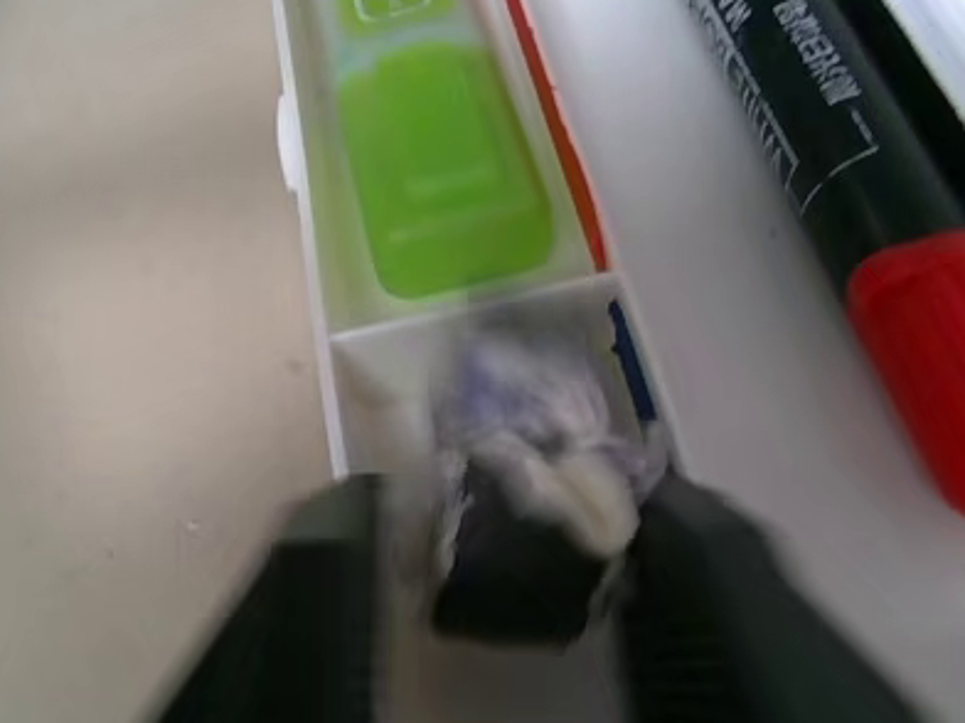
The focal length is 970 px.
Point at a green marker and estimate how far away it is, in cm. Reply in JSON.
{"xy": [446, 185], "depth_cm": 11.9}
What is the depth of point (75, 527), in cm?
13.3
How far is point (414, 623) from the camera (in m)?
0.106
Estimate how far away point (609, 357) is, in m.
0.115
